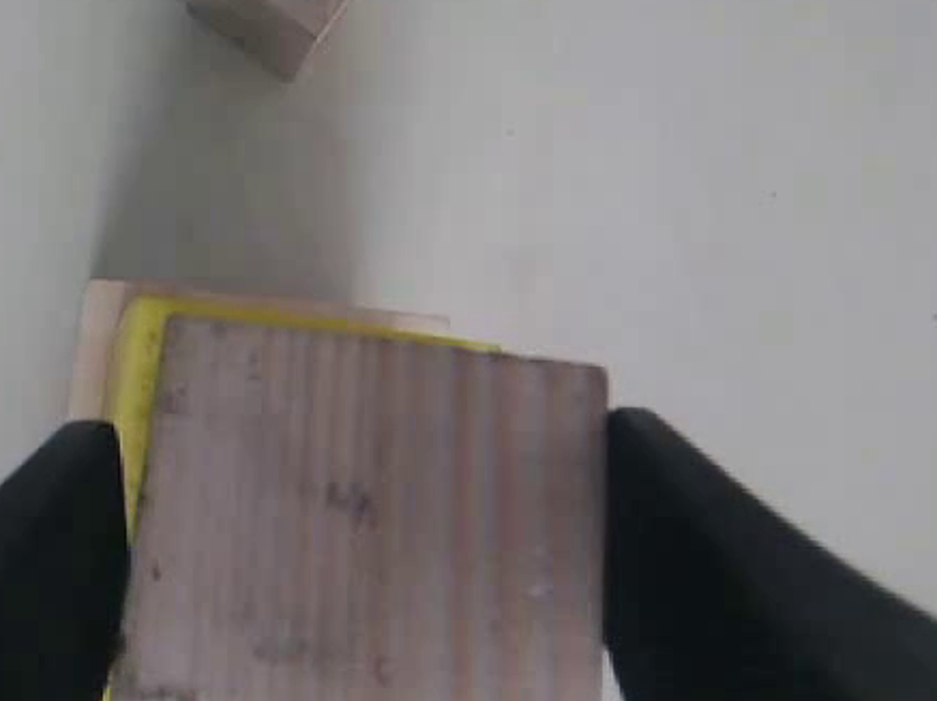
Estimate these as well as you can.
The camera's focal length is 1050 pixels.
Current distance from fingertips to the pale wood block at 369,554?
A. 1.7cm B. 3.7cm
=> A. 1.7cm
